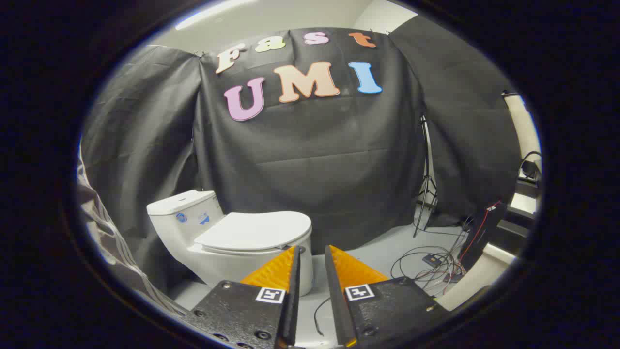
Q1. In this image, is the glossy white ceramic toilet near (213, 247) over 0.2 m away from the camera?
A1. yes

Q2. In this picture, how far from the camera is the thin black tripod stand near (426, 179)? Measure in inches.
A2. about 39.7 in

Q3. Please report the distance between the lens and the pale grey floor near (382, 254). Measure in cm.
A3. about 88.9 cm

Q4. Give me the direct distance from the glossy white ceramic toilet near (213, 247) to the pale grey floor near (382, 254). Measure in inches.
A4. about 40.3 in

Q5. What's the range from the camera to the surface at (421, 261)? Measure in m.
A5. about 0.689 m

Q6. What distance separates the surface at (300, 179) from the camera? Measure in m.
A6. about 0.883 m

